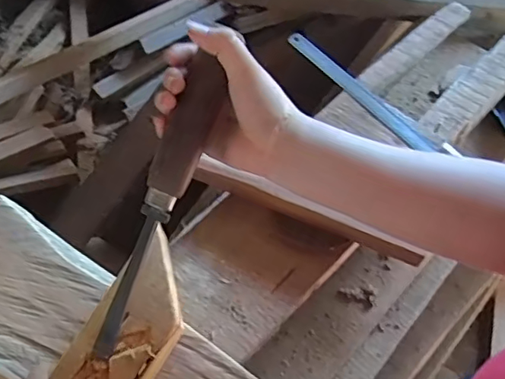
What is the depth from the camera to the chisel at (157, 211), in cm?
39.7
